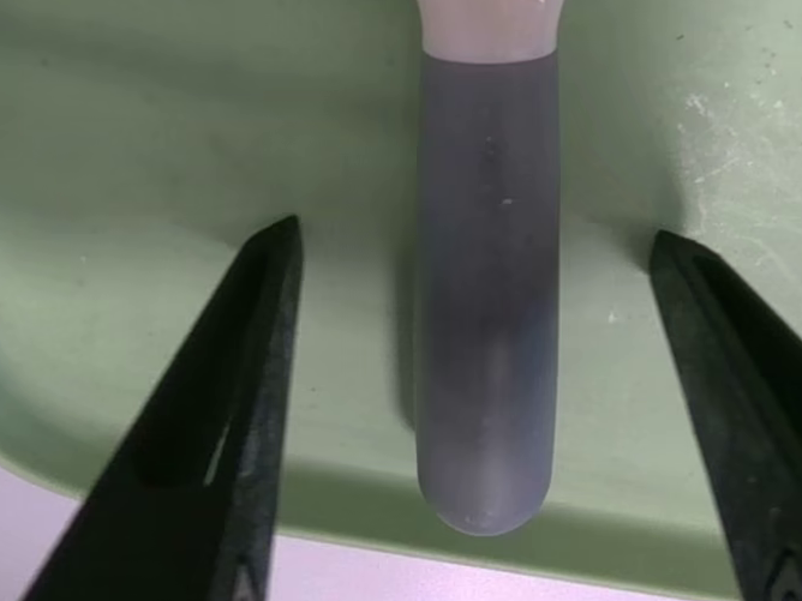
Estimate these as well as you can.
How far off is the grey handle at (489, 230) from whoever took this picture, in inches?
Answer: 4.2 inches.
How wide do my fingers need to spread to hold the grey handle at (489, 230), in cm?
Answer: 2.1 centimetres.
